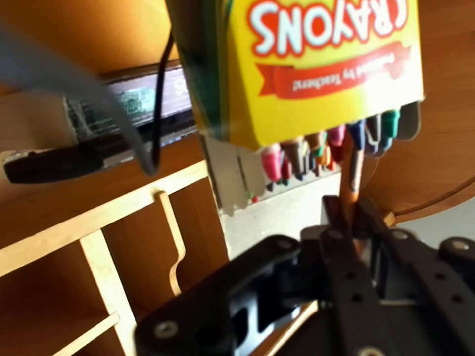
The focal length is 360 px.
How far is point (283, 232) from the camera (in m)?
0.193
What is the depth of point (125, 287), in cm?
44.0
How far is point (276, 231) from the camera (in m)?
0.190
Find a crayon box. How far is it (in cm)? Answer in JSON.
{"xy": [300, 66], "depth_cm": 11.0}
